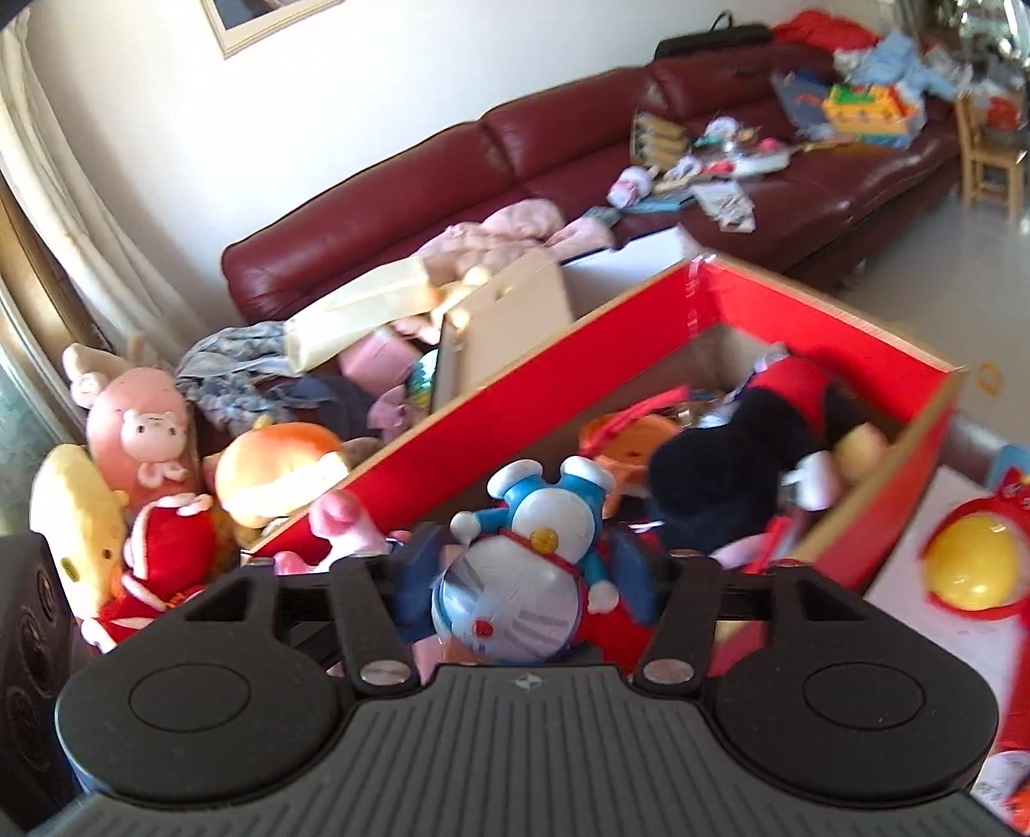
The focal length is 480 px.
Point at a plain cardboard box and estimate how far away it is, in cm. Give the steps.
Position in the image: (508, 322)
Edge pixels: (438, 367), (563, 280)
Size in the image = √((563 - 438)² + (367 - 280)²) = 152 px
True size ≈ 24.6 cm
Depth = focal length · true size / size in the image = 480 · 24.6 / 152 = 77.7 cm
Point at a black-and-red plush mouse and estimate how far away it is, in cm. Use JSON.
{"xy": [739, 451], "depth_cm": 26.6}
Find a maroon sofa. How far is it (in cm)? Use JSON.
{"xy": [579, 142], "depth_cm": 141.3}
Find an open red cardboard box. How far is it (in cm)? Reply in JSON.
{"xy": [515, 387], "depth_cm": 40.3}
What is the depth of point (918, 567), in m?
0.322
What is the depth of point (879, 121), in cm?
123.1
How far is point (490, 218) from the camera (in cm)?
129.4
